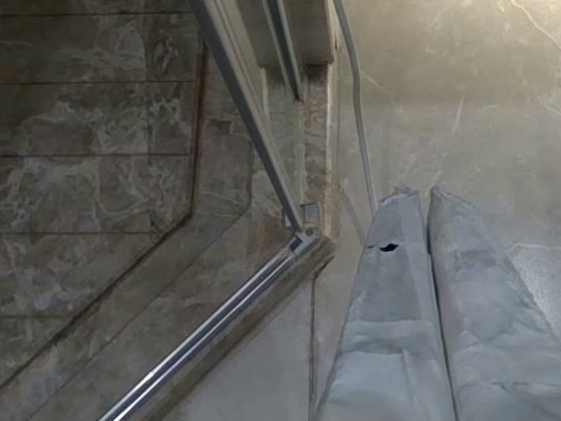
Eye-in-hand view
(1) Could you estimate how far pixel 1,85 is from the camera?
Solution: about 70.1 centimeters
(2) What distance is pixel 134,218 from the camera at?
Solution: about 64.3 centimeters
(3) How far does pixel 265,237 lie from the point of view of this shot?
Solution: about 60.5 centimeters
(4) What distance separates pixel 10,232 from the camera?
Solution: about 64.8 centimeters
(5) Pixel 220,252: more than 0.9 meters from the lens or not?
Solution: no
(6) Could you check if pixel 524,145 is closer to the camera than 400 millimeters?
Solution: no
